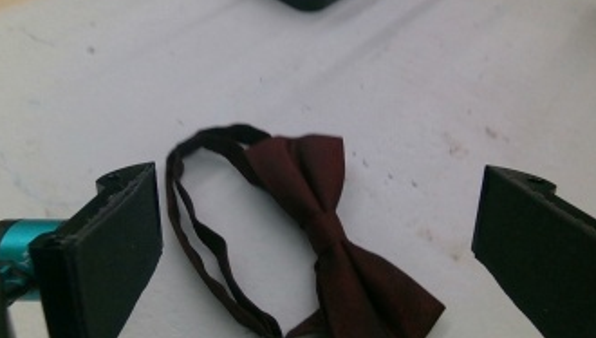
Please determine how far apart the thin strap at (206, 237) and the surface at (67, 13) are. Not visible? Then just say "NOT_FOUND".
They're about 241mm apart.
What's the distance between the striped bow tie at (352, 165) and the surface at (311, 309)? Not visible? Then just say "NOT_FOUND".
NOT_FOUND
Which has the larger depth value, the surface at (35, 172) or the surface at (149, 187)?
It would be the surface at (35, 172).
